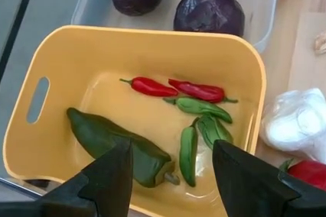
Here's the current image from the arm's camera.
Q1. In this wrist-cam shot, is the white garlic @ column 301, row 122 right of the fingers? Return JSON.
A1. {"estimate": true}

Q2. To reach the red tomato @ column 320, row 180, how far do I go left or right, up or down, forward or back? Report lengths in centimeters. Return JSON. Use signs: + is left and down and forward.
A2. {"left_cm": -10, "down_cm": 4, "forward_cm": 4}

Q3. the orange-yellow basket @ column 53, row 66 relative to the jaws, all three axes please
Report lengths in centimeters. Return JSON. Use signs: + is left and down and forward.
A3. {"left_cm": 11, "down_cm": -1, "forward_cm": 15}

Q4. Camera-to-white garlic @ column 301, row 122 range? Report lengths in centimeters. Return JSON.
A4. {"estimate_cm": 17}

